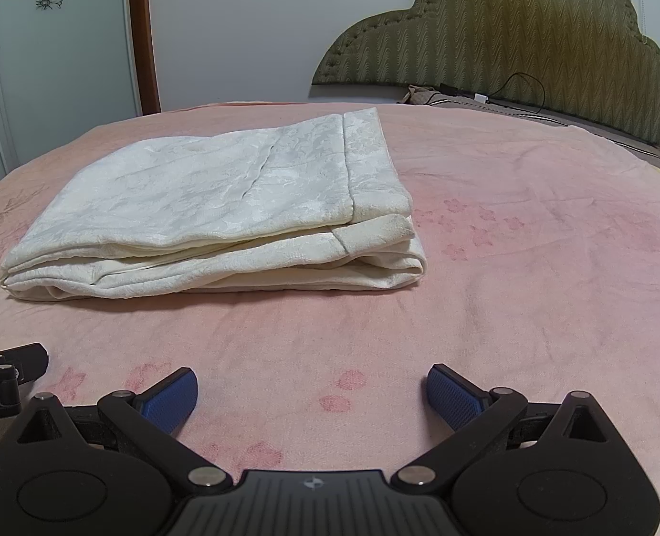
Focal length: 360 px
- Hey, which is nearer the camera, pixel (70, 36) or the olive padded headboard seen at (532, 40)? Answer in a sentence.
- Pixel (70, 36) is the nearer one.
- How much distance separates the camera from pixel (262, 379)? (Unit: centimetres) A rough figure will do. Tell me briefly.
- Depth: 14 cm.
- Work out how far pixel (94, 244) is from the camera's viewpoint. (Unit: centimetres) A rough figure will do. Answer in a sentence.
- Its depth is about 16 cm.
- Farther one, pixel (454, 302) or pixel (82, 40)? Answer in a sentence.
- It's pixel (82, 40).
